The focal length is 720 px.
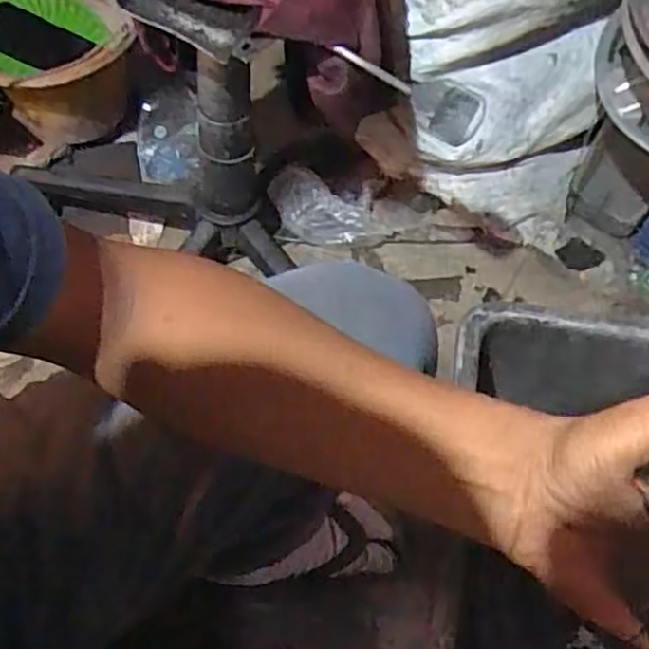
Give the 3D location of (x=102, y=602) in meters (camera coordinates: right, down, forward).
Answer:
(-0.155, 0.194, 0.495)

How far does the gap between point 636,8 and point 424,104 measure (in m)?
0.26

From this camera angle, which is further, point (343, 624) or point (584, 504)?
point (343, 624)

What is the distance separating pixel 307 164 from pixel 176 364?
0.75 m

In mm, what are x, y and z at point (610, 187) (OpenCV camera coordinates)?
(385, -185, 989)

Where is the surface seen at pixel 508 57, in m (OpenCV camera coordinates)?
(0.232, -0.339, 0.923)

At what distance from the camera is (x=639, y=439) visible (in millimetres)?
252

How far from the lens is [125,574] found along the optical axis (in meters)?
0.49

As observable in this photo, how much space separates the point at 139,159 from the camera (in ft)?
3.51

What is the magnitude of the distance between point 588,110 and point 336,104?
40.0 centimetres

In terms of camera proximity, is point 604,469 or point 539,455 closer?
point 604,469

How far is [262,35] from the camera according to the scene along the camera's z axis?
63.2cm

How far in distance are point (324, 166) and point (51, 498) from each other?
694 millimetres

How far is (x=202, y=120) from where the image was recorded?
785mm

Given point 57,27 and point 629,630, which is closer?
point 629,630

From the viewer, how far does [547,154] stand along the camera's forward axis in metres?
1.01

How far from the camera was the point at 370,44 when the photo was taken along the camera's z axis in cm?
71.7

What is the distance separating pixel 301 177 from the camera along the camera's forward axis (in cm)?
100.8

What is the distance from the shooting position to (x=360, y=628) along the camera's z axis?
0.78 metres

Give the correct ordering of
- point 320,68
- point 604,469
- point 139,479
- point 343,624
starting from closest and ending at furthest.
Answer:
point 604,469 < point 139,479 < point 320,68 < point 343,624

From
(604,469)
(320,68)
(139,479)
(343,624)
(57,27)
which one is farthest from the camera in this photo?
(57,27)

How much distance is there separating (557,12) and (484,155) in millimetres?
192

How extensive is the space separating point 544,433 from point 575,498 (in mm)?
29
